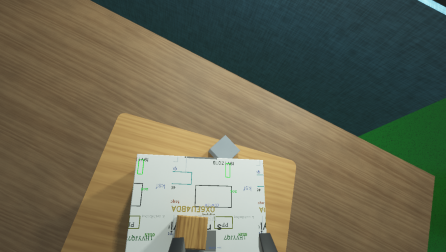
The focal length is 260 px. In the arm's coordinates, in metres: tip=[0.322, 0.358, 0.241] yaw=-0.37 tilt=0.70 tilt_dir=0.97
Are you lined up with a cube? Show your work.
Cube: at (192, 231)
Where the gripper would land if it went straight down: (193, 230)
Offset right in the picture ≈ -0.002 m
Offset up in the picture ≈ -0.001 m
Picture right, in the arm's axes = (cos(yaw), sin(yaw)) = (cos(-0.37), sin(-0.37)) = (0.932, -0.362)
Picture up, in the arm's axes = (-sin(yaw), cos(yaw)) = (0.362, 0.932)
Move = offset right × picture right + offset up × picture up = -0.002 × (0.932, -0.362) + (-0.001) × (0.362, 0.932) = (-0.002, 0.000) m
New position = tip + move = (0.322, 0.358) + (-0.002, 0.000) = (0.320, 0.358) m
Distance to move = √((-0.002)² + 0.000²) = 0.002 m
Lined up (within 0.02 m)? 0.002 < 0.02, so yes
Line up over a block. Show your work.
Block: at (224, 149)
Where the gripper would land if it went straight down: (193, 230)
Offset right in the picture ≈ 0.064 m
Offset up in the picture ≈ 0.128 m
Picture right, in the arm's axes = (cos(yaw), sin(yaw)) = (cos(-0.37), sin(-0.37)) = (0.932, -0.362)
Picture up, in the arm's axes = (-sin(yaw), cos(yaw)) = (0.362, 0.932)
Move = offset right × picture right + offset up × picture up = 0.064 × (0.932, -0.362) + 0.128 × (0.362, 0.932) = (0.106, 0.096) m
New position = tip + move = (0.322, 0.358) + (0.106, 0.096) = (0.428, 0.454) m
Distance to move = √(0.106² + 0.096²) = 0.143 m
Lined up already (within 0.02 m)? 0.143 ≥ 0.02, so no
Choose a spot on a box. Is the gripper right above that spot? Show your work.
Box: at (196, 195)
Where the gripper would land if it went straight down: (193, 230)
Offset right in the picture ≈ 0.008 m
Offset up in the picture ≈ 0.044 m
Picture right, in the arm's axes = (cos(yaw), sin(yaw)) = (cos(-0.37), sin(-0.37)) = (0.932, -0.362)
Picture up, in the arm's axes = (-sin(yaw), cos(yaw)) = (0.362, 0.932)
Move = offset right × picture right + offset up × picture up = 0.008 × (0.932, -0.362) + 0.044 × (0.362, 0.932) = (0.023, 0.038) m
New position = tip + move = (0.322, 0.358) + (0.023, 0.038) = (0.345, 0.396) m
Distance to move = √(0.023² + 0.038²) = 0.044 m
Lined up (within 0.02 m)? 0.044 ≥ 0.02, so no
